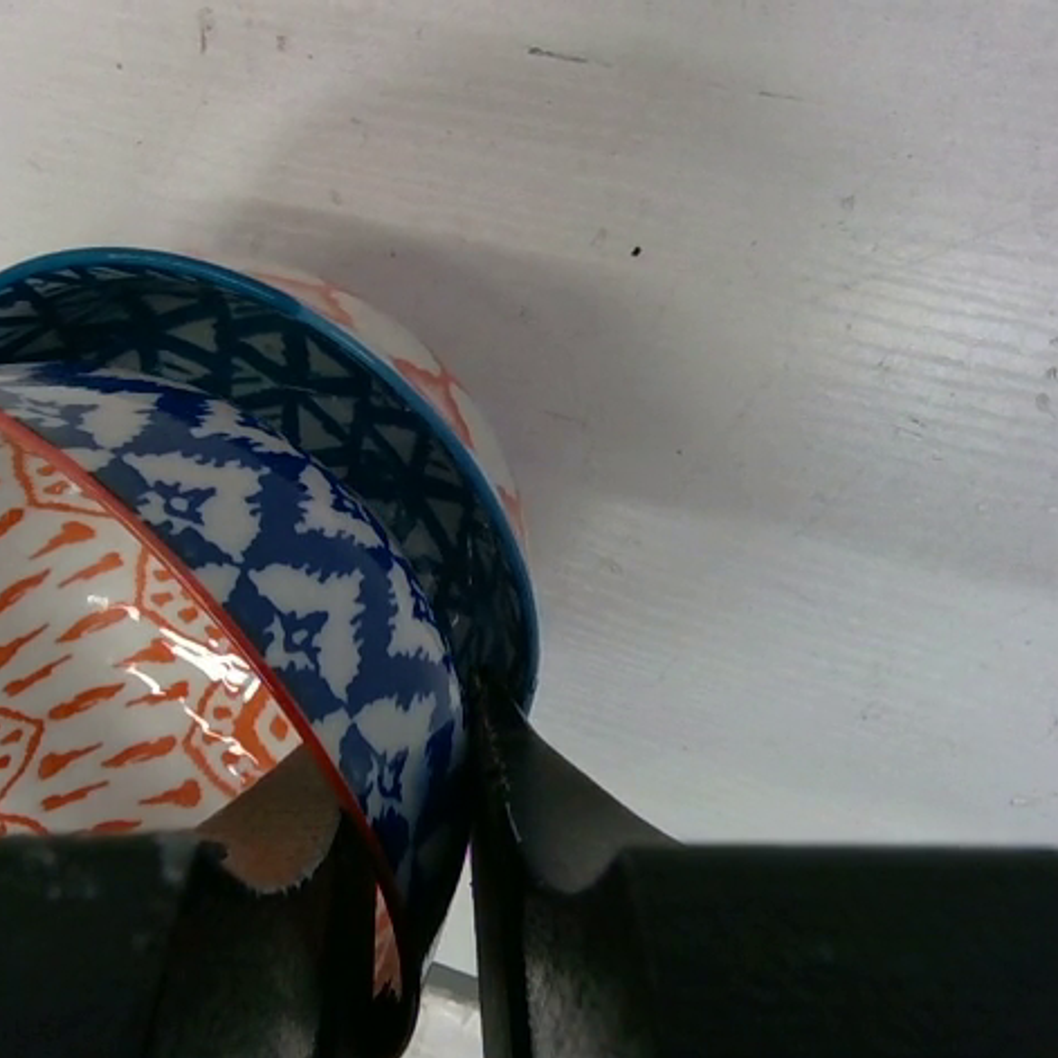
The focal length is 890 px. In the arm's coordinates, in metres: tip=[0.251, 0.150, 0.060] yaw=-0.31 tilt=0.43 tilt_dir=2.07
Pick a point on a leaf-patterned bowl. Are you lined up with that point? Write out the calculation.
Leaf-patterned bowl: pixel (108, 594)
Spot straight below the gripper: (506, 512)
Gap right in the image ≈ -0.068 m
Gap up in the image ≈ -0.005 m
Image right, in the arm's axes = (cos(yaw), sin(yaw)) = (cos(-0.31), sin(-0.31)) = (0.952, -0.305)
Image up, in the arm's axes = (-sin(yaw), cos(yaw)) = (0.305, 0.952)
Move = gap right * image right + gap up * image up = -0.068 * (0.952, -0.305) + (-0.005) * (0.305, 0.952) = (-0.066, 0.016) m
Target = tip + move = (0.251, 0.150) + (-0.066, 0.016) = (0.185, 0.166) m
Distance to move = sqrt((-0.066)^2 + 0.016^2) = 0.068 m
Lined up (within 0.02 m)? 0.068 >= 0.02, so no
